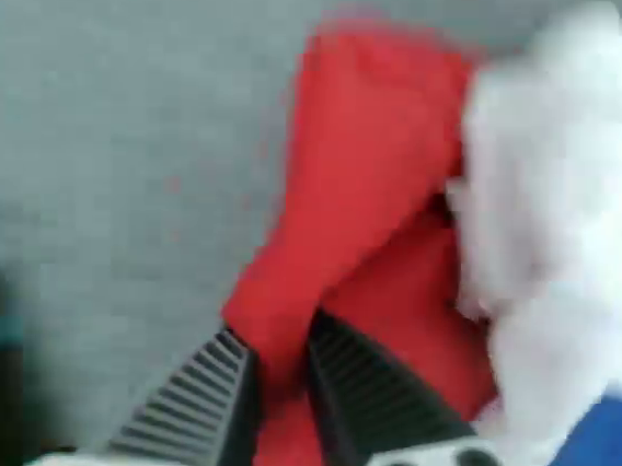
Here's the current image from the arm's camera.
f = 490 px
Does point (x=231, y=253) sit beyond the 6 in mark from the camera? Yes or no? yes
From this vantage point, how far off is point (x=107, y=271)? 10.0 in
What's the distance to point (x=139, y=10) from the camera position? 10.6 in
Judging from the image, how far is point (x=22, y=414) from point (x=197, y=452)? 8.3 in
So how far away from us is point (x=159, y=176) in this picture? 10.4 in
How far away from the viewer does point (x=22, y=414) sit? 9.7 in
So how far is point (x=139, y=10) from point (x=231, y=253)? 5.6 in
Tell me which of point (x=151, y=278) and point (x=197, y=452) is more distant from the lens. point (x=151, y=278)
